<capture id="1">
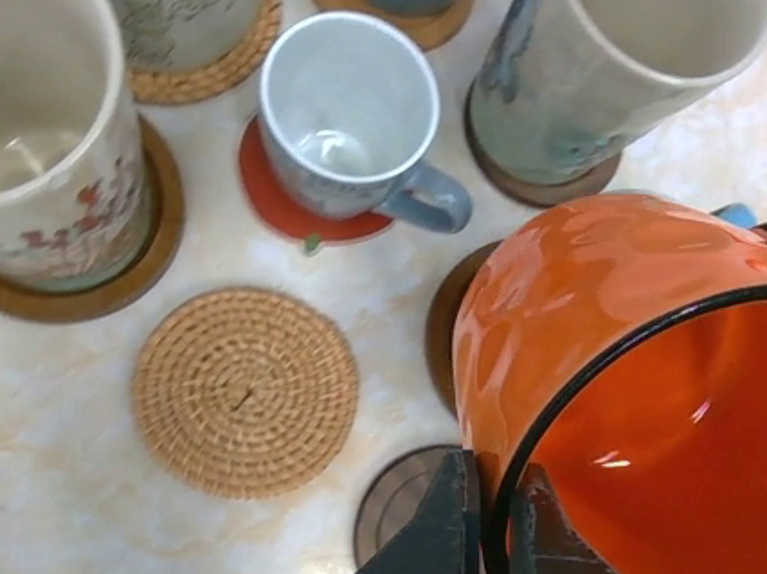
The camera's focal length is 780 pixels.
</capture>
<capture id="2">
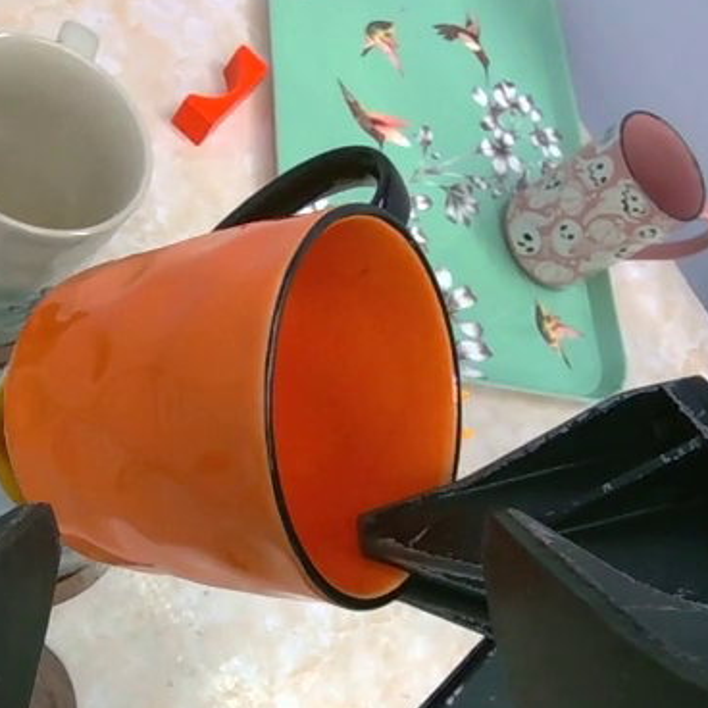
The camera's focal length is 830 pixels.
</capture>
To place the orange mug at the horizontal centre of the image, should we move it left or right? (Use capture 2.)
right
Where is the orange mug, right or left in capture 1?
right
